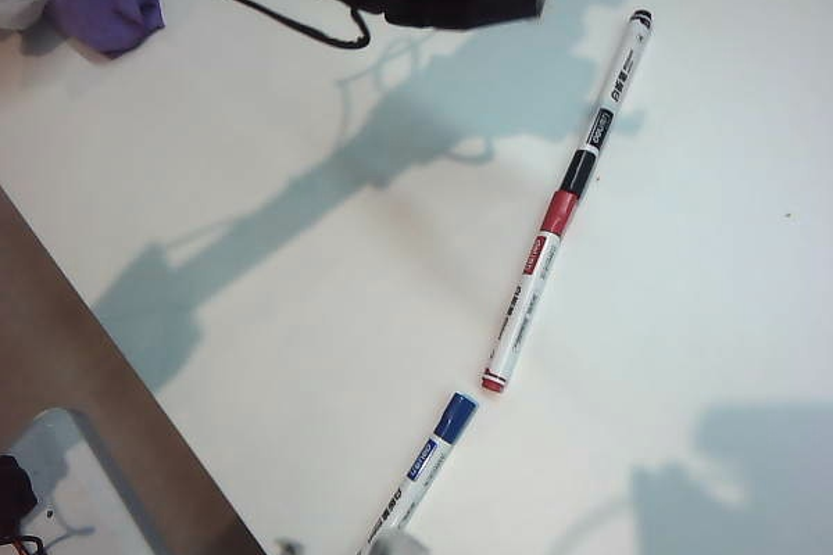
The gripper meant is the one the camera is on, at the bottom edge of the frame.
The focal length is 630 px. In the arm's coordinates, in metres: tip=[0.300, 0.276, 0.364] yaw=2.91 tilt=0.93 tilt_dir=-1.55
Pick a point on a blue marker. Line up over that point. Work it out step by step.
Blue marker: at (461, 407)
Going straight down, the gripper lands at: (554, 533)
Gap right in the image: about -0.053 m
Gap up in the image: about 0.076 m
Image right, in the arm's axes = (cos(yaw), sin(yaw)) = (cos(2.91), sin(2.91)) = (-0.973, 0.230)
Image up, in the arm's axes = (-sin(yaw), cos(yaw)) = (-0.230, -0.973)
Move = gap right * image right + gap up * image up = -0.053 * (-0.973, 0.230) + 0.076 * (-0.230, -0.973) = (0.034, -0.086) m
New position = tip + move = (0.300, 0.276) + (0.034, -0.086) = (0.334, 0.190) m
Length of the move = sqrt(0.034^2 + (-0.086)^2) = 0.092 m
Lined up before moving (within 0.02 m)? 0.092 >= 0.02, so no
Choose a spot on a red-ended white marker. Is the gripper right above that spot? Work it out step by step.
Red-ended white marker: at (542, 257)
Going straight down, the gripper lands at: (554, 533)
Gap right in the image: about 0.005 m
Gap up in the image: about 0.174 m
Image right, in the arm's axes = (cos(yaw), sin(yaw)) = (cos(2.91), sin(2.91)) = (-0.973, 0.230)
Image up, in the arm's axes = (-sin(yaw), cos(yaw)) = (-0.230, -0.973)
Move = gap right * image right + gap up * image up = 0.005 * (-0.973, 0.230) + 0.174 * (-0.230, -0.973) = (-0.045, -0.168) m
New position = tip + move = (0.300, 0.276) + (-0.045, -0.168) = (0.255, 0.108) m
Length of the move = sqrt((-0.045)^2 + (-0.168)^2) = 0.174 m
Lined up (within 0.02 m)? 0.174 >= 0.02, so no
